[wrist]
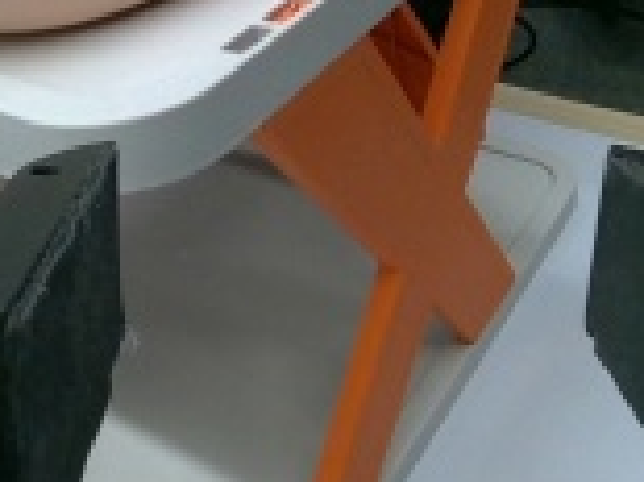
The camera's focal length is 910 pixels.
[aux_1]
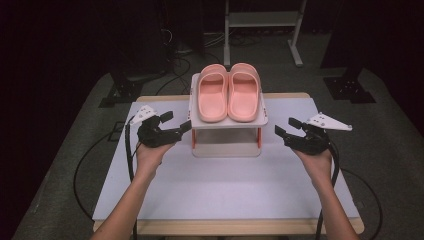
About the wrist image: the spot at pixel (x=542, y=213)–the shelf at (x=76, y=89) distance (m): 0.261
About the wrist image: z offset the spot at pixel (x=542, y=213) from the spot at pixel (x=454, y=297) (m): 0.091
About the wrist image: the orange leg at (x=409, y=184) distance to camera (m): 0.217
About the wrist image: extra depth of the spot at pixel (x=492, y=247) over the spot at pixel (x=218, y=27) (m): 0.142
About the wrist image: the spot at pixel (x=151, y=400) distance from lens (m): 0.305
